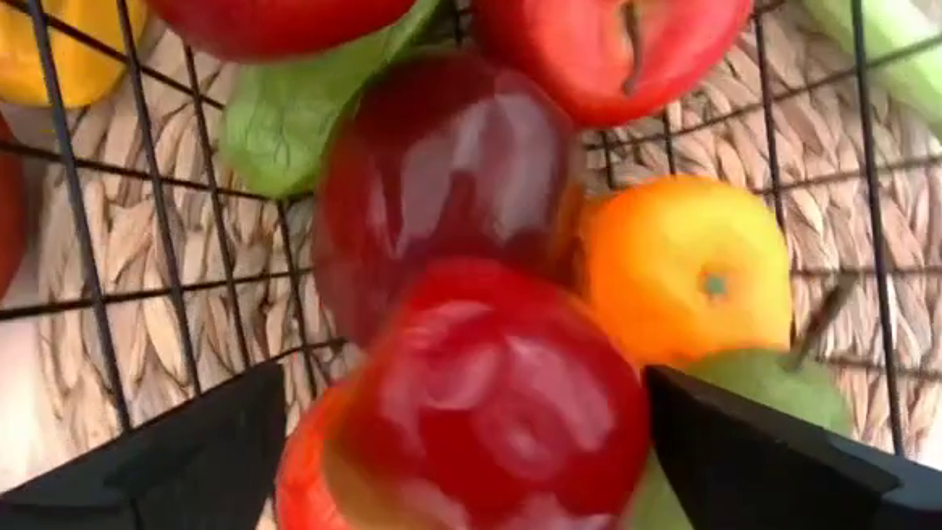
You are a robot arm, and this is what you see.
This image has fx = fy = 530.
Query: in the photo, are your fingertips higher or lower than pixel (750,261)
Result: lower
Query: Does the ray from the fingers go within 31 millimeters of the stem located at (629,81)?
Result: nope
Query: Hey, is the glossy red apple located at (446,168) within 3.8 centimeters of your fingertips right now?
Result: nope
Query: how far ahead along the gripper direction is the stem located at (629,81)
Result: about 6.0 centimeters
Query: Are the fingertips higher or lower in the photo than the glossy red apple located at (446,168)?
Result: lower
